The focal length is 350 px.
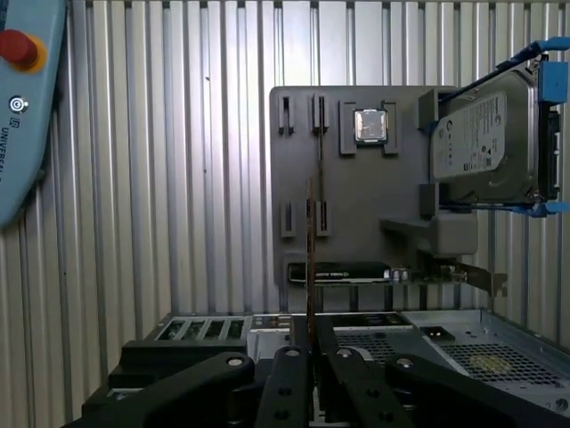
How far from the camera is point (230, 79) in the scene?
0.376 m

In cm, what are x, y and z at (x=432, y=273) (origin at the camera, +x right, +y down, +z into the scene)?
(13.5, 5.1, 32.2)

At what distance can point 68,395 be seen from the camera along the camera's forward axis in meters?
0.383

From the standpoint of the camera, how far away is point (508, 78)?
0.837 feet

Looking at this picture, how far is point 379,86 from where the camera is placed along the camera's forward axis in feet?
1.232

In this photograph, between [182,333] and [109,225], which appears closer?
[182,333]

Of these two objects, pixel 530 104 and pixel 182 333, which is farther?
pixel 182 333

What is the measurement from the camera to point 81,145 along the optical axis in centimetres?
37.2

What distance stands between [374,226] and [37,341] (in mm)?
386

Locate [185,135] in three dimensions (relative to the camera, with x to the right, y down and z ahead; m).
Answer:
(-0.107, -0.089, 0.377)

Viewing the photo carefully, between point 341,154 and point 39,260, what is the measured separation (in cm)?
34.4

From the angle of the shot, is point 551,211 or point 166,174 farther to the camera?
point 166,174

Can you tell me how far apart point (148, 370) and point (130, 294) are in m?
0.164

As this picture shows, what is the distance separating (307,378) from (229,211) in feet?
0.980

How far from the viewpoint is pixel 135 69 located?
0.371 meters

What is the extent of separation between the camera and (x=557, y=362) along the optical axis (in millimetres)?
282

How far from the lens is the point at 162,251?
38.0 centimetres

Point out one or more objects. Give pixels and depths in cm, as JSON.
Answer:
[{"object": "teach pendant", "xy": [28, 116], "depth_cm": 33.7}, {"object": "gray parts fixture", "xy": [365, 206], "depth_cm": 37.9}]
